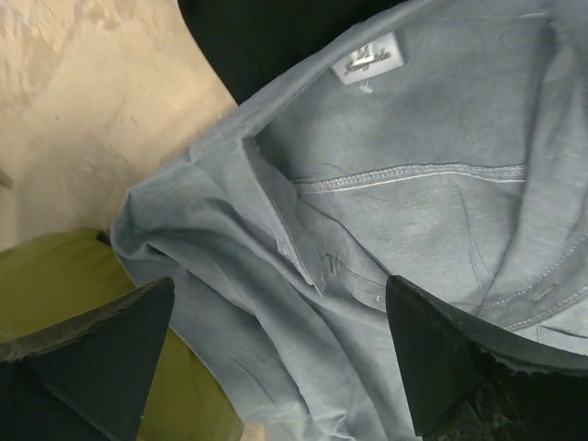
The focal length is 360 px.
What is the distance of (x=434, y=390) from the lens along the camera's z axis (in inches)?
3.81

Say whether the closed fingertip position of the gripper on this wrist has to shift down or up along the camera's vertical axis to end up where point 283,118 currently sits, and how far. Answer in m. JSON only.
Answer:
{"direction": "up", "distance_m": 0.088}

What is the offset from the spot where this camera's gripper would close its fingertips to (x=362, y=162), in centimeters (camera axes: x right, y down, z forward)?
(4.8, -6.3, 7.4)

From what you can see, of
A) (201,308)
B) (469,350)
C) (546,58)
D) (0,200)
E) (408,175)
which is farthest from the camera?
(0,200)

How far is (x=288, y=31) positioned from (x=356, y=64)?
0.125ft

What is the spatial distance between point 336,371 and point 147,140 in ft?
0.790

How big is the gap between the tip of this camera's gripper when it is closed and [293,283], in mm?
130

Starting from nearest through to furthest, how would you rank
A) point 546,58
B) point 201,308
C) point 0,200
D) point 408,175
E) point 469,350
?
point 469,350
point 546,58
point 408,175
point 201,308
point 0,200

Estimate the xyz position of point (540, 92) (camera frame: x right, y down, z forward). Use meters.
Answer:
(0.116, -0.063, 0.169)

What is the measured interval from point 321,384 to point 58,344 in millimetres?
237

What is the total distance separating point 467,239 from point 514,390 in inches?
6.85

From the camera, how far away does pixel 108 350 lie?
0.095 m

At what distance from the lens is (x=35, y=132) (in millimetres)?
306

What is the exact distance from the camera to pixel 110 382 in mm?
96

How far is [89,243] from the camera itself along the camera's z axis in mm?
302

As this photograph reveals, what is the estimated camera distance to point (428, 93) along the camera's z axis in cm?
18.7

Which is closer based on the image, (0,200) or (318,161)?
(318,161)

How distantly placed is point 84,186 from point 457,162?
305 mm

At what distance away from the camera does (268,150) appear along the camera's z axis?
0.224 meters

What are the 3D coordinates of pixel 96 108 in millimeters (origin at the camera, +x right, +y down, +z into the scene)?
(-162, -92, 285)

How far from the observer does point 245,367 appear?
10.09 inches

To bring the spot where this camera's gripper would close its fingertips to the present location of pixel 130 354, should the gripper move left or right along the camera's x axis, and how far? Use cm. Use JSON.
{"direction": "left", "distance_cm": 4.3}

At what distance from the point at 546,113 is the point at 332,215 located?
13.8cm

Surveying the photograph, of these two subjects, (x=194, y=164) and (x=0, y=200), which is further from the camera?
(x=0, y=200)

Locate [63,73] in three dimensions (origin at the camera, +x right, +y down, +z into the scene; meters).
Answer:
(-0.185, -0.119, 0.278)

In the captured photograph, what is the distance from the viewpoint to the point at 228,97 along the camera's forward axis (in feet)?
0.849

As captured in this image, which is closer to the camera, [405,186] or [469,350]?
[469,350]
